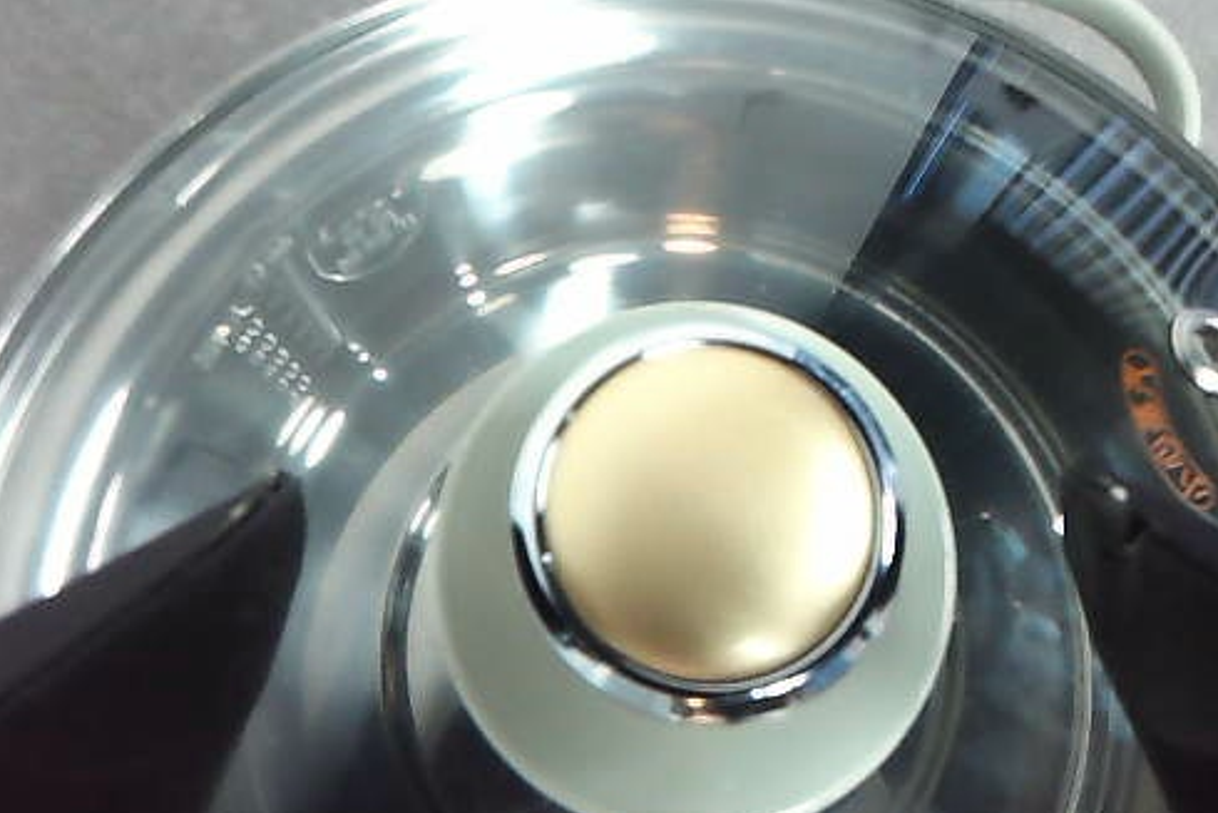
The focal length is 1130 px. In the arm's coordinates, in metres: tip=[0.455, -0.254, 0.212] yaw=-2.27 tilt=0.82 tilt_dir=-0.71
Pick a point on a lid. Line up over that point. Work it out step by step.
Lid: pixel (990, 279)
Where the gripper would land: (684, 503)
Gap right in the image ≈ 0.068 m
Gap up in the image ≈ 0.073 m
Image right, in the arm's axes = (cos(yaw), sin(yaw)) = (cos(-2.27), sin(-2.27)) = (-0.644, -0.765)
Image up, in the arm's axes = (-sin(yaw), cos(yaw)) = (0.765, -0.644)
Move = gap right × image right + gap up × image up = 0.068 × (-0.644, -0.765) + 0.073 × (0.765, -0.644) = (0.012, -0.099) m
New position = tip + move = (0.455, -0.254) + (0.012, -0.099) = (0.467, -0.353) m
Distance to move = √(0.012² + (-0.099)²) = 0.100 m
Lined up before moving (within 0.02 m)? 0.100 ≥ 0.02, so no
